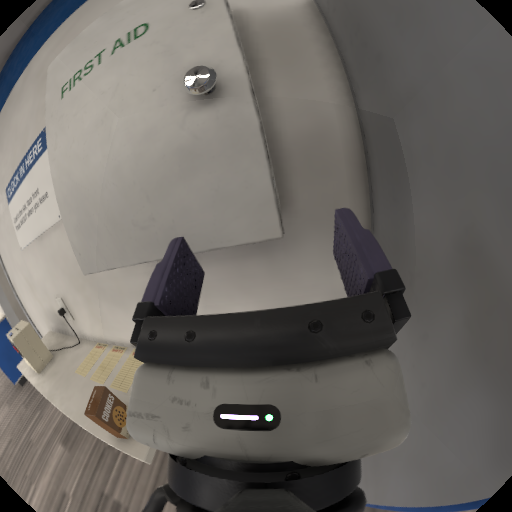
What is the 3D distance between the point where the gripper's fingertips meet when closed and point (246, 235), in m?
0.093

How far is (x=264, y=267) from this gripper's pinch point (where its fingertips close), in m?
0.277

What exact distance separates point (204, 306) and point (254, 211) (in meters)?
0.327

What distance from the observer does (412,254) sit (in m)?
0.214

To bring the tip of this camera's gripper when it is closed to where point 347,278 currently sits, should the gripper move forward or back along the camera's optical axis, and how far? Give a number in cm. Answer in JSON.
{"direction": "back", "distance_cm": 2.6}

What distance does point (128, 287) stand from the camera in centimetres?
47.0

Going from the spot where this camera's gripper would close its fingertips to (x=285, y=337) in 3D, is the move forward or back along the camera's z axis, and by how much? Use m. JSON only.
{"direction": "back", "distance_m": 0.072}

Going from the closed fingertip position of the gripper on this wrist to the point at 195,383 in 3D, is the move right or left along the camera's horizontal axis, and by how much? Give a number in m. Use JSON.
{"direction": "left", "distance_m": 0.022}

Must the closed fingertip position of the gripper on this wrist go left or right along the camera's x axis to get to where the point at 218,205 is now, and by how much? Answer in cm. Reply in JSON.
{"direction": "left", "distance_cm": 4.4}

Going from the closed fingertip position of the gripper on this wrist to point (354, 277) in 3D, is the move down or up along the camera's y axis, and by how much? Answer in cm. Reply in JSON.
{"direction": "down", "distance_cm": 1.8}

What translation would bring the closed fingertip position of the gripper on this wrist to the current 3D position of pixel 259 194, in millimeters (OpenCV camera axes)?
(0, -56, 71)

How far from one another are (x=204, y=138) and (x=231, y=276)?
0.291 metres

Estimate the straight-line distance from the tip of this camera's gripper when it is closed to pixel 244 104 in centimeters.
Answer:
14.9

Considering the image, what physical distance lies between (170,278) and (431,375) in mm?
307

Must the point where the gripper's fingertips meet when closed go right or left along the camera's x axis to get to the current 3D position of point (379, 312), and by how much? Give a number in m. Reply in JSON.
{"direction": "right", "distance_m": 0.037}

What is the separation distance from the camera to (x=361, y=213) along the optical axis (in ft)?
1.122

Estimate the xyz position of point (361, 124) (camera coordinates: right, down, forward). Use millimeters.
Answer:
(181, -226, 265)

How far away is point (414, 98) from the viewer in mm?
119

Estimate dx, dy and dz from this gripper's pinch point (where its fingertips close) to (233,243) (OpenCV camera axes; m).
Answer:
(-0.029, -0.007, 0.096)

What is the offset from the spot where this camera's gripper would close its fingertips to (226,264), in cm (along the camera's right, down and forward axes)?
(-6.4, 2.5, 28.0)
